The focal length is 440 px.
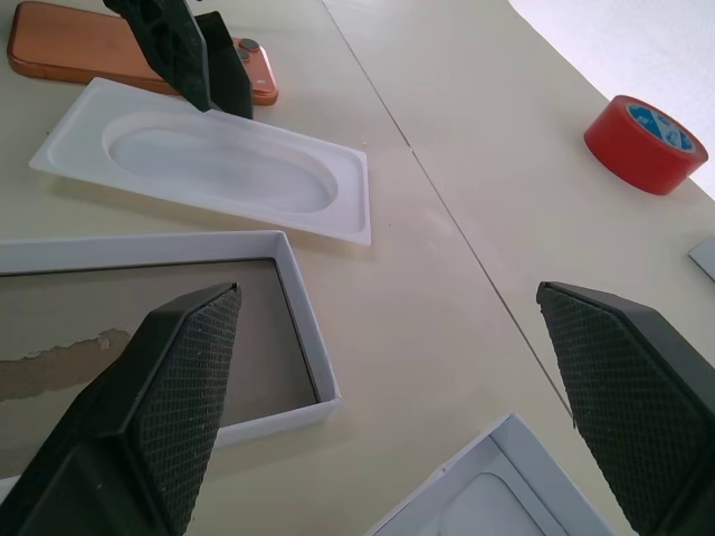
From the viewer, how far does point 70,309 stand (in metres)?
0.19

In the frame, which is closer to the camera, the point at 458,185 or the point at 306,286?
the point at 306,286

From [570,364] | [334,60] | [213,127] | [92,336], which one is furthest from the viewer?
[334,60]

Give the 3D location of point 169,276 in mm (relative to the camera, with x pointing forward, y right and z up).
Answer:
(213, -89, -4)

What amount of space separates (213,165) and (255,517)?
199mm

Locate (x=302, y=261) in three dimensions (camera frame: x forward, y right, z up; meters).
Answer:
(0.247, -0.028, 0.003)

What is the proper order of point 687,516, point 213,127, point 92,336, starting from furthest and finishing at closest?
point 213,127, point 92,336, point 687,516

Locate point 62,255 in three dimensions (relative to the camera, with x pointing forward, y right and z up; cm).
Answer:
(19.8, -13.1, 0.6)

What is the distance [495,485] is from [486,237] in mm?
178

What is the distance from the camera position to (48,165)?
22.3 cm

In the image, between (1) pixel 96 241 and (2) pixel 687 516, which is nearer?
(2) pixel 687 516

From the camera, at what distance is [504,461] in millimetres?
205

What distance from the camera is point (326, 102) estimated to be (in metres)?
0.37

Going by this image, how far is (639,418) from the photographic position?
0.07 m

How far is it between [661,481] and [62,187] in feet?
0.86

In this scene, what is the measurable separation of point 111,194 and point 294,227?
9.9 centimetres

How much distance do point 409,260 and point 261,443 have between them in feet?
0.48

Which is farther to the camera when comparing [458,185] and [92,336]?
[458,185]

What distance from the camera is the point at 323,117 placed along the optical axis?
35.4cm

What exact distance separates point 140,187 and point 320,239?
0.340 feet

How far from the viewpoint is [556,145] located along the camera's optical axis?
474 mm

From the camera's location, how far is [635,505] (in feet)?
0.22

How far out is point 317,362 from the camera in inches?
7.90
